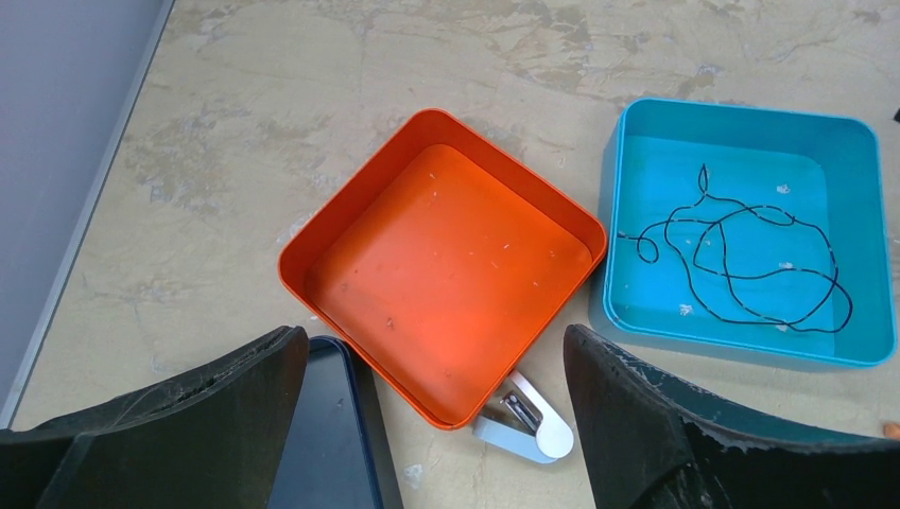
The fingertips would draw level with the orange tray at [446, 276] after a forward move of 6 in.
